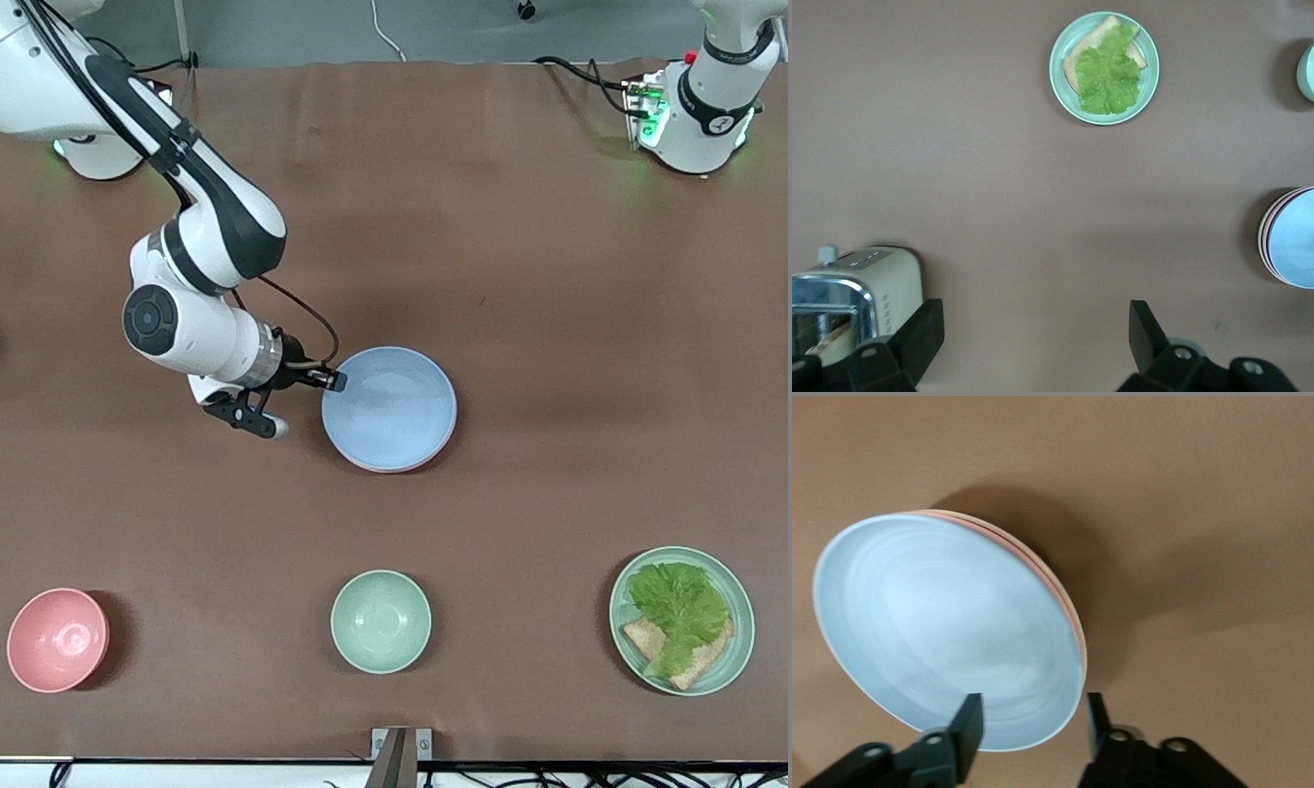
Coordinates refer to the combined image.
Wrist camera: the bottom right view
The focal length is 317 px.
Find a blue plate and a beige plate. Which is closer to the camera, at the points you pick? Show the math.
Blue plate: pixel (946, 637), depth ≈ 25.4 cm
Beige plate: pixel (1080, 640), depth ≈ 20.1 cm
Compare the depths: 20.1 < 25.4
Closer to the camera: beige plate
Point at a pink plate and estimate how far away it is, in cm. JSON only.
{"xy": [1036, 565], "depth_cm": 19.3}
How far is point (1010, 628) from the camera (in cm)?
22.9
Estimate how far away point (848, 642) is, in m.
0.25
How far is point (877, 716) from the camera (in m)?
0.38
